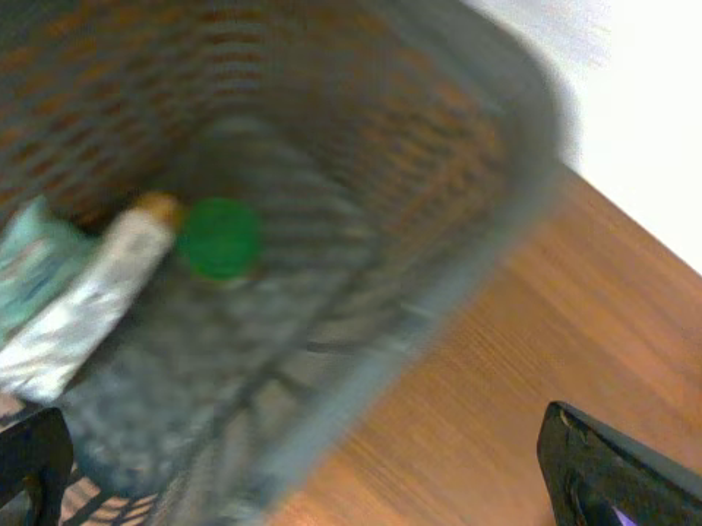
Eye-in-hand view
The distance from the camera to the green-capped bottle at (221, 237) is 39 cm.
Depth-wise, the teal packet at (8, 271) exceeds pixel (373, 390) by 14 cm.
The picture puts the tube at (81, 313) at a depth of 38 cm.
Looking through the camera, pixel (401, 60) is about 31 cm away.
Pixel (202, 336) lies at roughly 45 cm from the camera.
From the viewpoint of this photo, pixel (373, 396) is 22 cm away.
